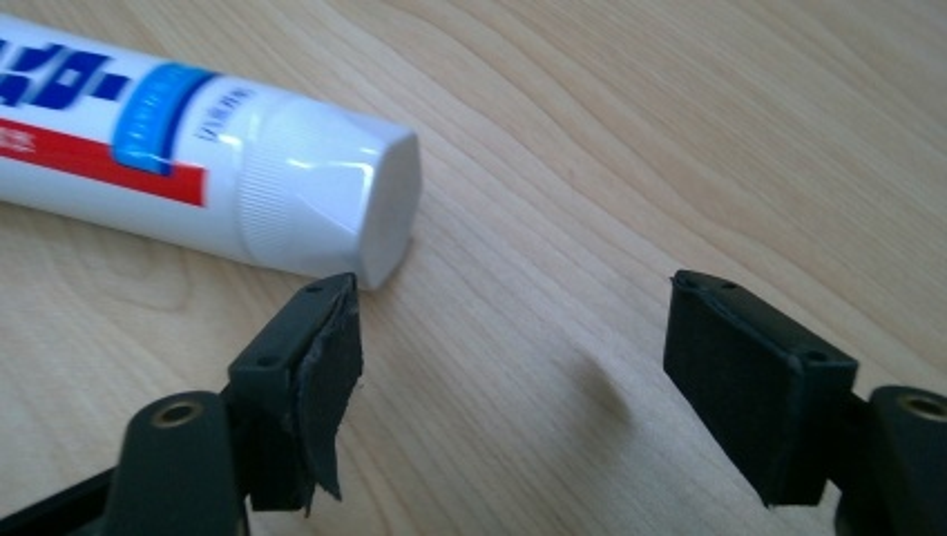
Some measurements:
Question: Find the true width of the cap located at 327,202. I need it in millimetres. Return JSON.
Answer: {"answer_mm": 39}

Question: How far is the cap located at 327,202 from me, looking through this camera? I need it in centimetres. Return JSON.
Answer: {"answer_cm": 9.6}

